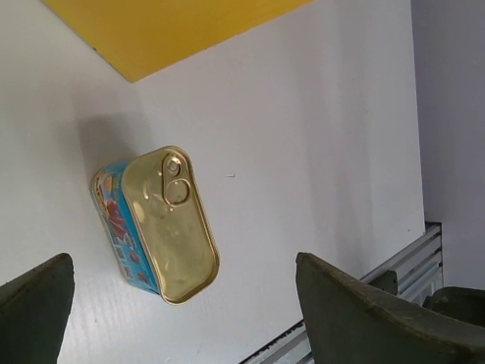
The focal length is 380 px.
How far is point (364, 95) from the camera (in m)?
0.508
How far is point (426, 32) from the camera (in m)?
0.630
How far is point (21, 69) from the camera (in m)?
0.233
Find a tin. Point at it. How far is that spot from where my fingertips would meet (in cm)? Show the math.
Where the fingertips would meet: pixel (183, 264), depth: about 14.9 cm
Tin: pixel (145, 196), depth: about 23.8 cm
Ahead = object depth - fingertip depth = 23.8 - 14.9 = 8.9 cm
Right of the fingertips: about -2.5 cm
Down from the fingertips: about -3.1 cm
Distance = sqrt(ahead^2 + right^2 + down^2) = sqrt(8.9^2 + (-2.5)^2 + (-3.1)^2) = 9.8 cm
